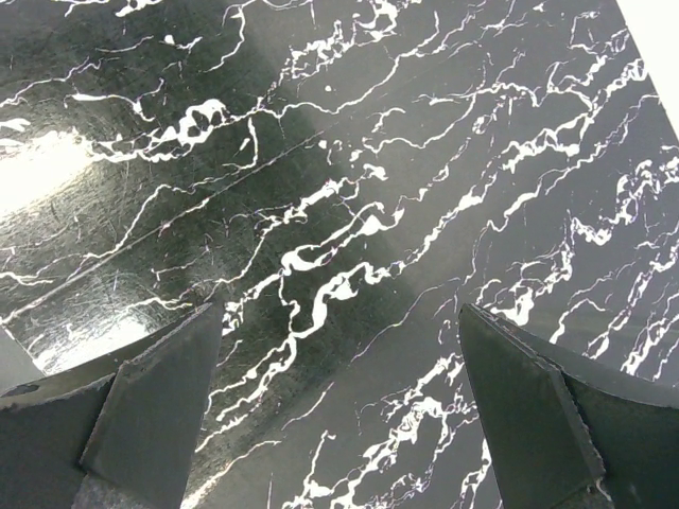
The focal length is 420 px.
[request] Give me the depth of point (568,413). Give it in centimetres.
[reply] 7.8
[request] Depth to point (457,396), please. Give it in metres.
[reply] 0.389
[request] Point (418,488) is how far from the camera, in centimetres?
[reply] 36.8
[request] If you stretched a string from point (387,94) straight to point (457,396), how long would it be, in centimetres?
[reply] 28.5
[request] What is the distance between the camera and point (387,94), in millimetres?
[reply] 373
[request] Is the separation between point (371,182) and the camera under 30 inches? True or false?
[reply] true
